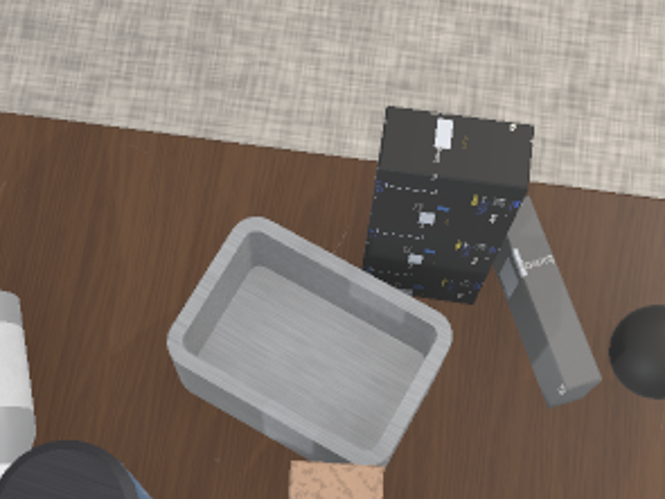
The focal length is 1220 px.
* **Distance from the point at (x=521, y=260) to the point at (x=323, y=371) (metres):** 0.104
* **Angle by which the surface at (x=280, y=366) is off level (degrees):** 0
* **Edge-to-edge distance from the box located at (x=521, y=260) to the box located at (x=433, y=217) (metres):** 0.005
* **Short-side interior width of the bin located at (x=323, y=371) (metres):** 0.062
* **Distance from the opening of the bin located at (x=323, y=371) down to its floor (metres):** 0.049
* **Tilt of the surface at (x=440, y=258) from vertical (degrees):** 0
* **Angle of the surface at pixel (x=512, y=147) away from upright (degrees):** 90
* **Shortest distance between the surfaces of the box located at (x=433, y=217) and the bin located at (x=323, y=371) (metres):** 0.008
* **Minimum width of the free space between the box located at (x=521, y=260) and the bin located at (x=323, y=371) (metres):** 0.041
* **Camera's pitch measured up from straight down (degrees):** 19
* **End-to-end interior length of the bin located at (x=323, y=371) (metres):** 0.094
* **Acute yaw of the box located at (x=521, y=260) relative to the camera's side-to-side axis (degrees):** 72
